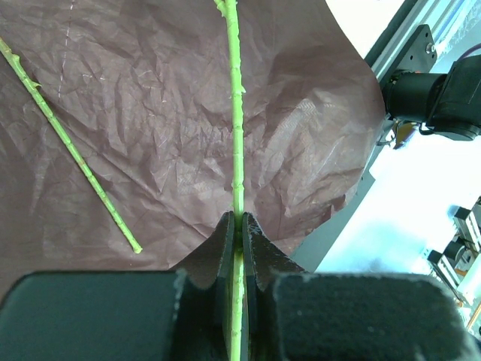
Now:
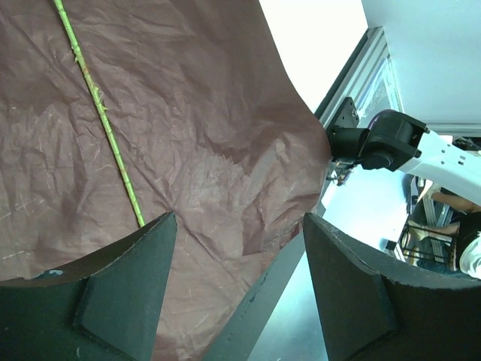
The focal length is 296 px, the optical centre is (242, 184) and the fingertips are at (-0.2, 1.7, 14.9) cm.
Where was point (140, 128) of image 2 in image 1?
[99, 104]
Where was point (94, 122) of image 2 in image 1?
[26, 104]
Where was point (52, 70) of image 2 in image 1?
out of view
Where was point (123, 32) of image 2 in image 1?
out of view
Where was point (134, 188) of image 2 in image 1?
[103, 181]
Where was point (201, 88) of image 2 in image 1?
[186, 37]
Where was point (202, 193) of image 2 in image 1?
[199, 177]
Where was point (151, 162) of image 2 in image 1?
[121, 146]
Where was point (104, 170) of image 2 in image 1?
[55, 164]
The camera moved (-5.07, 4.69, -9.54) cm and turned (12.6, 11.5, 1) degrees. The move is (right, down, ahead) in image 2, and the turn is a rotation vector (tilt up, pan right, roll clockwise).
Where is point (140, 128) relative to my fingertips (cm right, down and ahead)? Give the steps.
Same point in image 1: (99, 104)
Lens distortion: small
Corrected for the turn = (99, 104) rotated by (-12.6, -11.5, -1) degrees = (23, 169)
Parallax in x = 23 - 140 = -117 px
Pixels from centre = 23 - 242 = -219 px
Depth = (focal length * move right - pixels from centre * move ahead) / parallax = (296 * (-5.07) - (-219) * (-9.54)) / (-117) = (-1500.72 - 2089.26) / (-117) = -3589.98 / (-117) = 30.7 cm
Right of the camera ≈ -10.7 cm
Down from the camera ≈ -5.9 cm
From the fingertips = (right, down, depth) - fingertips = (-10.7, -5.9, 30.7) - (-0.2, 1.7, 14.9) = (-10.5, -7.6, 15.8) cm
Between the fingers? no
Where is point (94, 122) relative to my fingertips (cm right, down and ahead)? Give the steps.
Same point in image 1: (26, 104)
Lens distortion: small
Corrected for the turn = (26, 104) rotated by (-12.6, -11.5, -1) degrees = (-72, 167)
Parallax in x = -72 - 94 = -166 px
Pixels from centre = -72 - 242 = -314 px
Depth = (focal length * move right - pixels from centre * move ahead) / parallax = (296 * (-5.07) - (-314) * (-9.54)) / (-166) = (-1500.72 - 2995.56) / (-166) = -4496.28 / (-166) = 27.1 cm
Right of the camera ≈ -13.8 cm
Down from the camera ≈ -5.8 cm
From the fingertips = (right, down, depth) - fingertips = (-13.8, -5.8, 27.1) - (-0.2, 1.7, 14.9) = (-13.6, -7.5, 12.2) cm
Between the fingers? no
